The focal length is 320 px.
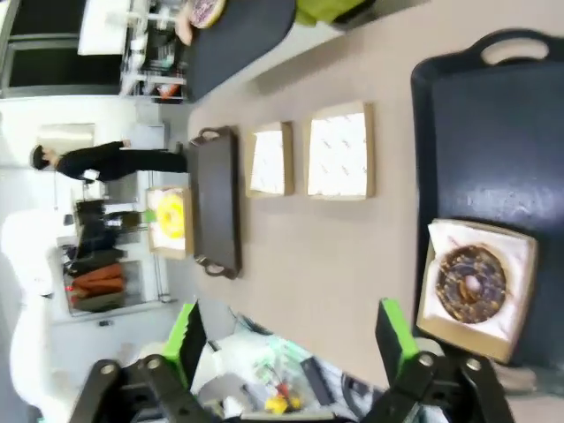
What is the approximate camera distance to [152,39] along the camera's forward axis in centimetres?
270.8

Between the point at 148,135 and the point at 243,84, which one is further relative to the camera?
the point at 148,135

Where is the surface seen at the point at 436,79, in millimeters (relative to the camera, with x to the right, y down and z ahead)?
(199, -173, 359)

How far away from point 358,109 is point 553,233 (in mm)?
323

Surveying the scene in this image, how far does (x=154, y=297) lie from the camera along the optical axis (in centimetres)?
403.0

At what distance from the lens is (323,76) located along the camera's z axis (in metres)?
0.527

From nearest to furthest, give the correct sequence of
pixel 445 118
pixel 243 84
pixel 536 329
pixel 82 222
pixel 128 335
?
pixel 536 329 < pixel 445 118 < pixel 82 222 < pixel 243 84 < pixel 128 335

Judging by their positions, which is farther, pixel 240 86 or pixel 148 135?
pixel 148 135

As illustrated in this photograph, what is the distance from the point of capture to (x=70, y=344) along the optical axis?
3.241 metres

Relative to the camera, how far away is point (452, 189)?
0.360 meters

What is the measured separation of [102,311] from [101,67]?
3.344m

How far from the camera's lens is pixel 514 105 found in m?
0.283

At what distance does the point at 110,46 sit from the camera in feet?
8.242

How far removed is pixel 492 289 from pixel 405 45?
0.343 metres

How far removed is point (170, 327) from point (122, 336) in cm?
69.7

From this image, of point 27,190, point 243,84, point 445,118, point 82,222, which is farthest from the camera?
point 27,190

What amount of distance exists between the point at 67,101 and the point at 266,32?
13.820 feet

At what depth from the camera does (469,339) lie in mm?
318

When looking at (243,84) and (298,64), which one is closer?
(298,64)

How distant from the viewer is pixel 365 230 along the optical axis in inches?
19.05

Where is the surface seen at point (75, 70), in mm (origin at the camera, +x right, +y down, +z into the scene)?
(-2878, -1993, 3529)

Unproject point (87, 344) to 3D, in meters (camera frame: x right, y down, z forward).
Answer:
(-2.537, 1.717, 3.380)

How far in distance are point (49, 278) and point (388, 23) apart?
2.531 feet
